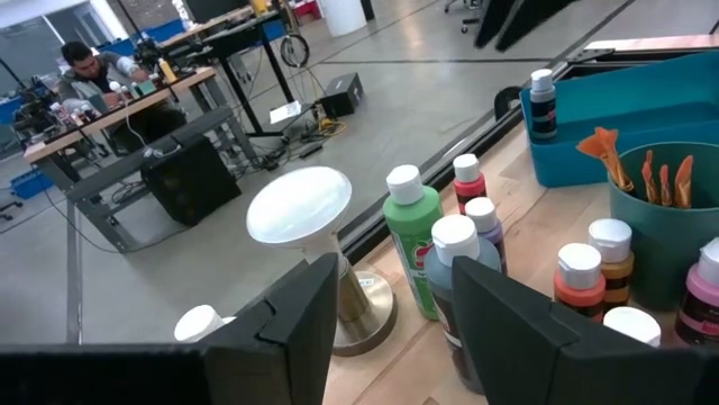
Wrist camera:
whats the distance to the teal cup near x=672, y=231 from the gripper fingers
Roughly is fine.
24 centimeters

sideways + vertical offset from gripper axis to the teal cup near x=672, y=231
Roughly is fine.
right 20 centimeters, down 4 centimeters

